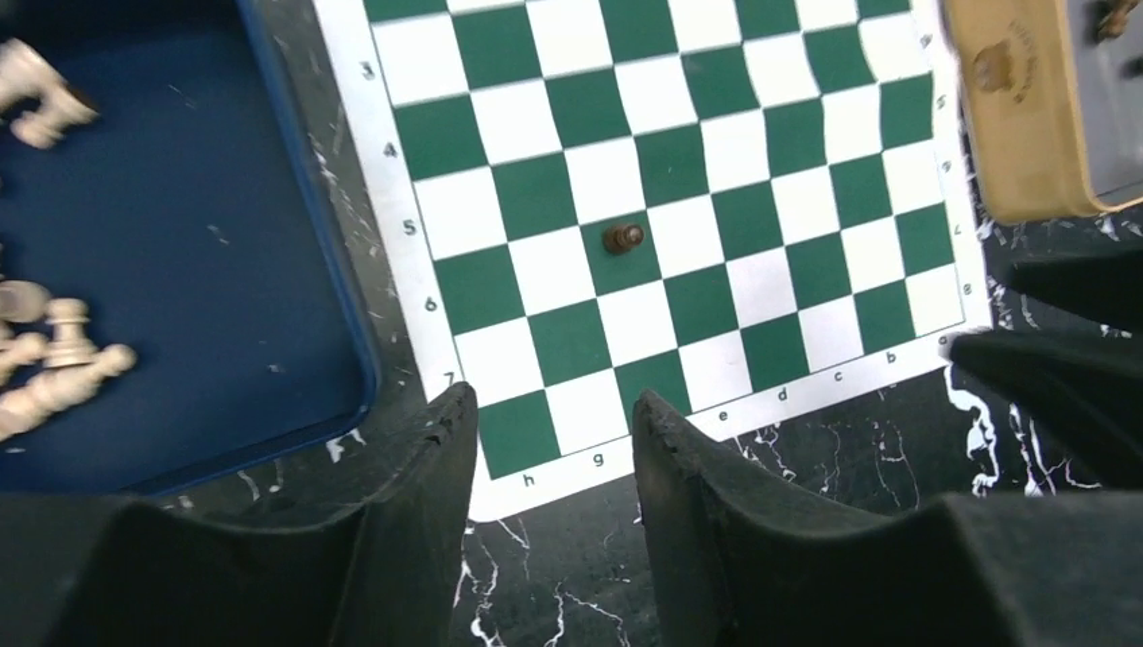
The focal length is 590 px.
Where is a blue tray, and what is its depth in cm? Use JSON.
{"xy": [169, 223], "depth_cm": 24.9}
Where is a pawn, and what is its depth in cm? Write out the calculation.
Pixel: (69, 349)
Opposite edges: (69, 299), (69, 365)
Apparent size = 365 - 299 = 66 px
Physical size ~ 2.7 cm
Distance = focal length * physical size / apparent size = 590 * 2.7 / 66 = 24.1 cm
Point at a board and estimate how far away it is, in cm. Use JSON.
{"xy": [724, 121], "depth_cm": 30.5}
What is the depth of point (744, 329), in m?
0.316
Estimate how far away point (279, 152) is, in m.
0.257
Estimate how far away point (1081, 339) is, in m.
0.165
